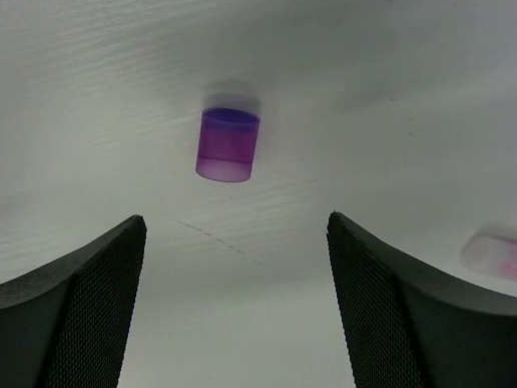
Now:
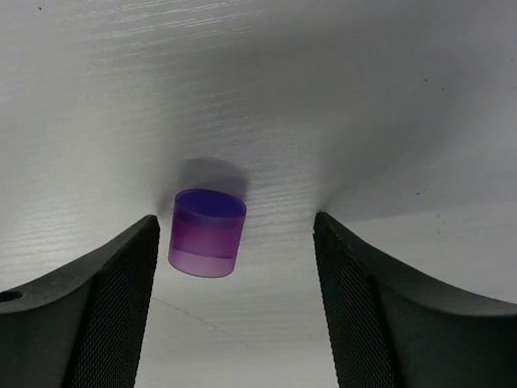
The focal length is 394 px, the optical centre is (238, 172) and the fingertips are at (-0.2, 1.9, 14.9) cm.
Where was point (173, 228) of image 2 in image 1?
[200, 138]
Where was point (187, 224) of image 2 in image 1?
[213, 130]
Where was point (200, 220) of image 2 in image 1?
[225, 126]
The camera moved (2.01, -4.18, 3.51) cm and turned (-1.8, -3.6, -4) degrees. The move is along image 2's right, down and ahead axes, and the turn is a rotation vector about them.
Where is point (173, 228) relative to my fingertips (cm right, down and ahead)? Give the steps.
Same point in image 1: (200, 138)
Lens distortion: small
Without the rotation = (200, 138) rotated by (1.8, 3.6, 4) degrees = (228, 124)
Parallax in y = 124 − 228 = -104 px
Pixels from centre = 124 − 172 = -48 px
Depth = (focal length × move down − pixels from centre × move ahead) ÷ parallax = (394 × (-4.18) − (-48) × 3.51) ÷ (-104) = (-1646.92 − (-168.48)) ÷ (-104) = -1478.44 ÷ (-104) = 14.2 cm
Right of the camera = (x − centre x) × depth ÷ focal length = (173 − 238) × 14.2 ÷ 394 = -2.3 cm
Down from the camera = (y − centre y) × depth ÷ focal length = (228 − 172) × 14.2 ÷ 394 = 2.0 cm
Offset = (right, down, depth) − fingertips = (-2.3, 2.0, 14.2) − (-0.2, 1.9, 14.9) = (-2.1, 0.1, -0.7) cm
Between the fingers? maybe
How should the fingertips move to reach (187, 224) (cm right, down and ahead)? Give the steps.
Same point in image 1: (213, 130)
Lens distortion: small
Without the rotation = (213, 130) rotated by (1.8, 3.6, 4) degrees = (241, 117)
Parallax in y = 117 − 224 = -107 px
Pixels from centre = 117 − 172 = -55 px
Depth = (focal length × move down − pixels from centre × move ahead) ÷ parallax = (394 × (-4.18) − (-55) × 3.51) ÷ (-107) = (-1646.92 − (-193.05)) ÷ (-107) = -1453.87 ÷ (-107) = 13.6 cm
Right of the camera = (x − centre x) × depth ÷ focal length = (187 − 238) × 13.6 ÷ 394 = -1.8 cm
Down from the camera = (y − centre y) × depth ÷ focal length = (224 − 172) × 13.6 ÷ 394 = 1.8 cm
Offset = (right, down, depth) − fingertips = (-1.8, 1.8, 13.6) − (-0.2, 1.9, 14.9) = (-1.6, -0.1, -1.3) cm
Between the fingers? maybe
